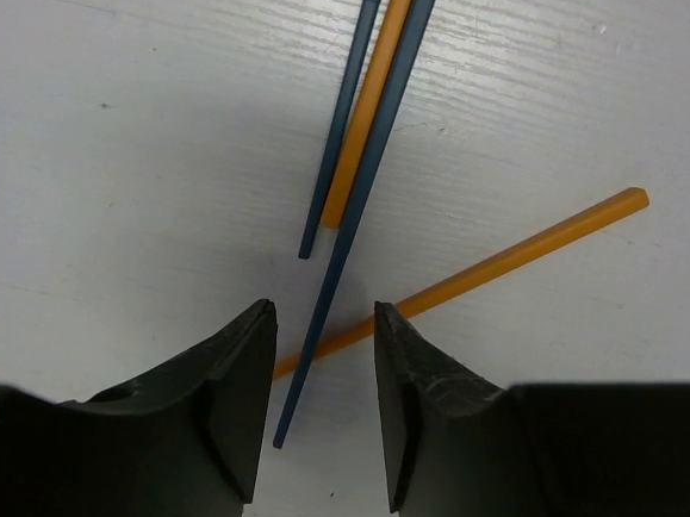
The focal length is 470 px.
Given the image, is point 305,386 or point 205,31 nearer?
point 205,31

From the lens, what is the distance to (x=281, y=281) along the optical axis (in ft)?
0.560

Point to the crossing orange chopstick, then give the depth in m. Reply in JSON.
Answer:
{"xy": [528, 248], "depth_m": 0.163}

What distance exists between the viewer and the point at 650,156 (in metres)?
0.155

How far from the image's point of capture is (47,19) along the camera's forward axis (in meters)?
0.144

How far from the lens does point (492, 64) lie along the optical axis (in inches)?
5.77

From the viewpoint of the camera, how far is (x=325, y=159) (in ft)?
0.507

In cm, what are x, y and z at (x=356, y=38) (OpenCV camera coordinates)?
(0.4, -6.7, 14.3)

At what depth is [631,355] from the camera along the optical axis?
7.03 inches

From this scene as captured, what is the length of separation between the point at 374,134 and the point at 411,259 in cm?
4.6

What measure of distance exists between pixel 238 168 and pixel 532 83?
0.325 ft

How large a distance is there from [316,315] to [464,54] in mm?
101

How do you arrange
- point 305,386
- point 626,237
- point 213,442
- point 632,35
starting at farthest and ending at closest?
point 305,386
point 626,237
point 632,35
point 213,442

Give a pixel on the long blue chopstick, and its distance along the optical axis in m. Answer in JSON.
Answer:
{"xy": [359, 195], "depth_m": 0.158}

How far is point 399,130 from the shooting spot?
0.503 feet

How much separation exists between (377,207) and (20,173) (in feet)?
0.407

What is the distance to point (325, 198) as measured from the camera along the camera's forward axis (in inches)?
6.29

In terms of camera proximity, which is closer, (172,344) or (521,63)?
(521,63)

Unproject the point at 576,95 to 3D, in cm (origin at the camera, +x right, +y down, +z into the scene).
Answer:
(7.4, -5.2, 14.9)
